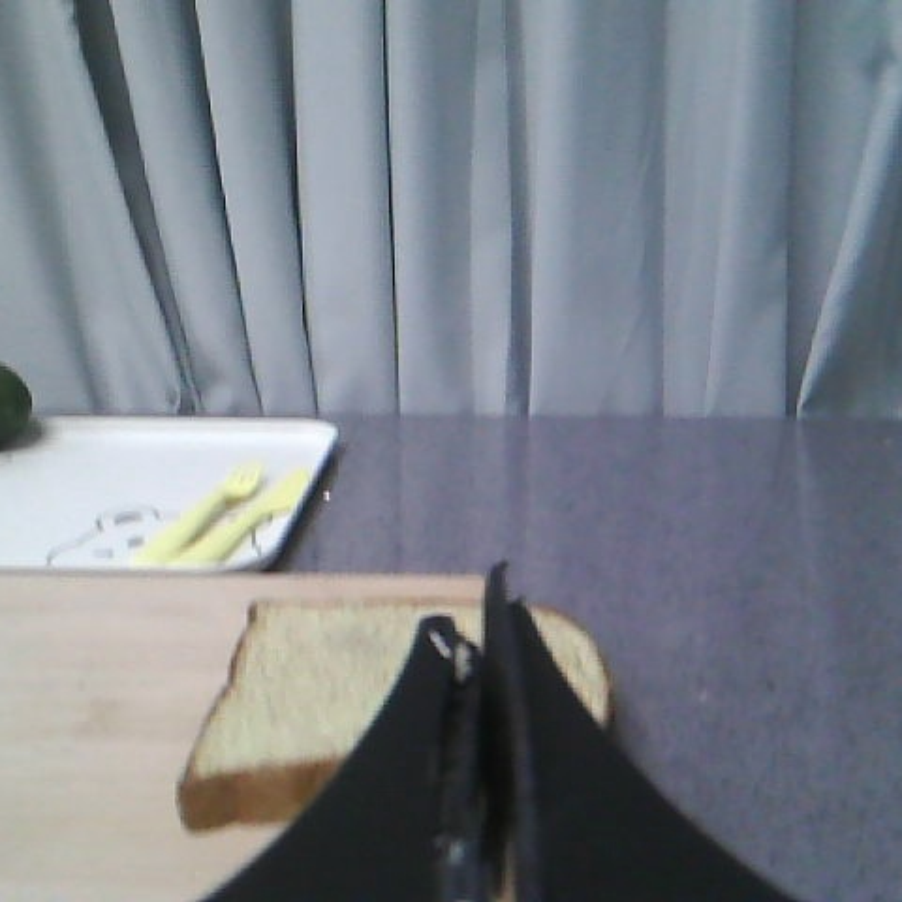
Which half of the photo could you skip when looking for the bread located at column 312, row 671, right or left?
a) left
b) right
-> b
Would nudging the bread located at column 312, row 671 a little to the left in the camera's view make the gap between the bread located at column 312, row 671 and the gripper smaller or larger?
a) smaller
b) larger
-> b
